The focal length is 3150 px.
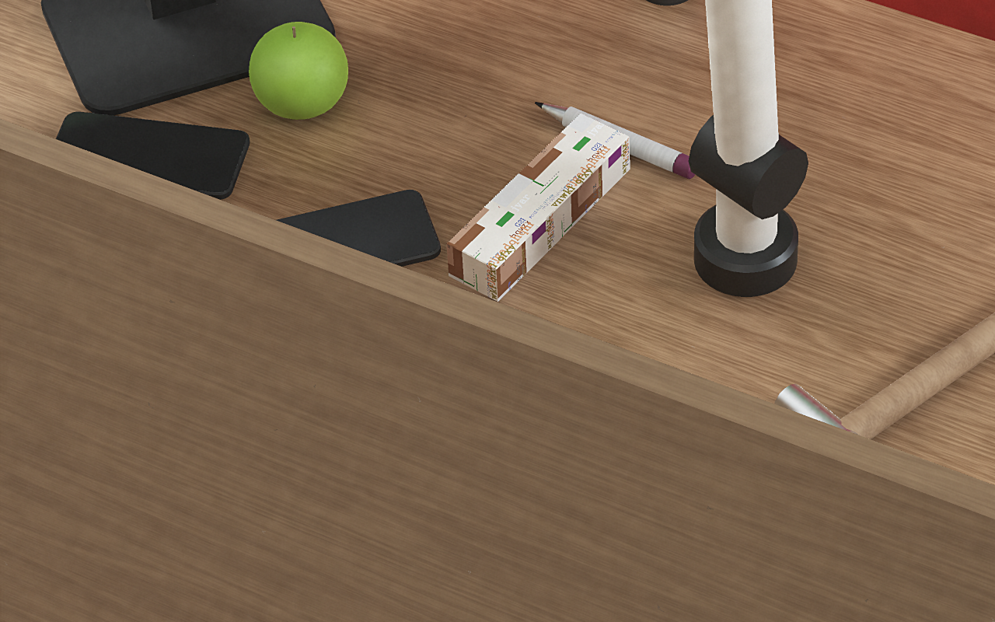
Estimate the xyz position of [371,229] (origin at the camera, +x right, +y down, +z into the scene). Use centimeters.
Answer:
(-9.9, -6.4, 246.7)

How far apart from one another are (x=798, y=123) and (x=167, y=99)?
51.7 centimetres

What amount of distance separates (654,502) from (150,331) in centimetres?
32.1

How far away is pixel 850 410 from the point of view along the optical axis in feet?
7.653

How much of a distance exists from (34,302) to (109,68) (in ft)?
2.610

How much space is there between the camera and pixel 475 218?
7.971ft

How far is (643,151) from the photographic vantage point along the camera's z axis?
2.508 m

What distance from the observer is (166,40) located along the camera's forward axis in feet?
8.609

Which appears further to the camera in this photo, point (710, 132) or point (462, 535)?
point (710, 132)

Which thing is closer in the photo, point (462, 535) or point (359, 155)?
point (462, 535)

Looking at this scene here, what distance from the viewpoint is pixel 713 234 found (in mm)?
2413

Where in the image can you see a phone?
(163,148)

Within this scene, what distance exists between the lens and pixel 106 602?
6.688 ft

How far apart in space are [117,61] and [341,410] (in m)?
0.922

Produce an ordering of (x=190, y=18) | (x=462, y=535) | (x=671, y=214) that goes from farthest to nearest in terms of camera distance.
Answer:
(x=190, y=18)
(x=671, y=214)
(x=462, y=535)

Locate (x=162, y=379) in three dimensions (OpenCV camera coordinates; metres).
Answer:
(-0.194, 0.039, 1.822)

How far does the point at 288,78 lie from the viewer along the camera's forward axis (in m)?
2.514

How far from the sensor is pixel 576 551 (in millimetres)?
1735
